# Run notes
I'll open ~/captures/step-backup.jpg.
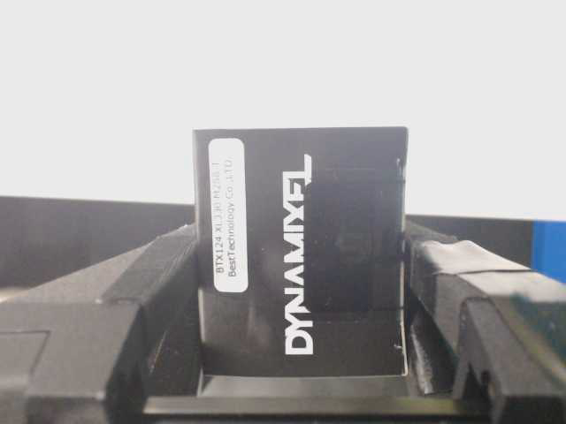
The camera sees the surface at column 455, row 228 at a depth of 348 mm.
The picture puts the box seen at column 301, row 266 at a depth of 141 mm.
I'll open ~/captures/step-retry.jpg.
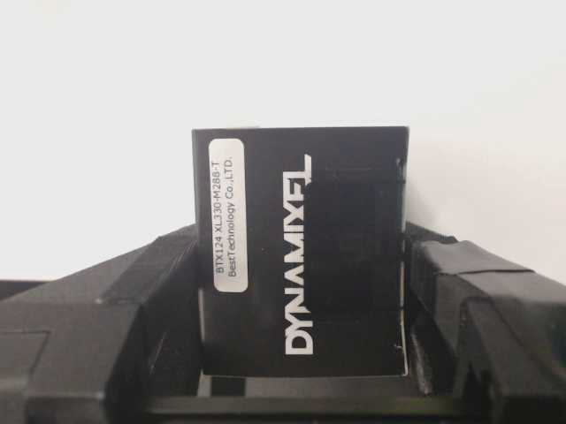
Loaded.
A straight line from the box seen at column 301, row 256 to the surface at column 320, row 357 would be 25 mm long.
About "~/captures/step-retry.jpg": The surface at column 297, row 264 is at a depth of 136 mm.
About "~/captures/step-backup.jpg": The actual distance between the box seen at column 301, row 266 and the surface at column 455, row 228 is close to 230 mm.
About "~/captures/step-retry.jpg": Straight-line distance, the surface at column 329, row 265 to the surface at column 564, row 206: 94 mm.
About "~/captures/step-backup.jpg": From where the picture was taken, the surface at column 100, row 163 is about 279 mm away.
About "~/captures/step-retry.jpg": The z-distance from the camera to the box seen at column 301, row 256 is 136 mm.
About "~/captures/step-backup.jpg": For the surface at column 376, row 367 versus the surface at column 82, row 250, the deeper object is the surface at column 82, row 250.
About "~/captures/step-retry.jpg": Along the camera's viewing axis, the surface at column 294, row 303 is 138 mm out.
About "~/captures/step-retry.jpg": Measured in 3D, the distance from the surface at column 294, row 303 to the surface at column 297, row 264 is 10 mm.
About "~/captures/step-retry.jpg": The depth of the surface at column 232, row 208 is 136 mm.
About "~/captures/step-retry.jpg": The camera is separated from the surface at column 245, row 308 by 139 mm.
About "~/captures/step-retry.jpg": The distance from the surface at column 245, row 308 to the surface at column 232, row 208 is 25 mm.
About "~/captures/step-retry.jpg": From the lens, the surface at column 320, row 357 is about 139 mm away.
